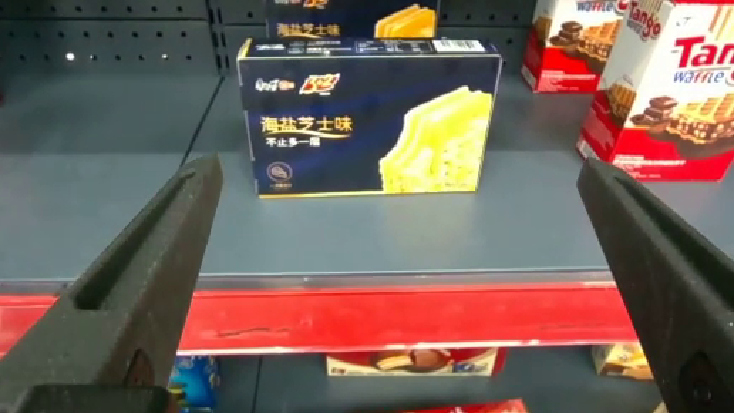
[request] Need depth of the cracker box at 711,40 from the camera. Give it in cm.
[reply] 27.5 cm
[request] Is the dark blue box at 367,107 more than 20 cm wide, edge to edge? True or false?
[reply] false
[request] Actual length of the dark blue box at 367,107, please. Give it in cm.
[reply] 15.4 cm
[request] How far from the camera would you say the dark blue box at 367,107 is (cm)?
[reply] 28.7 cm
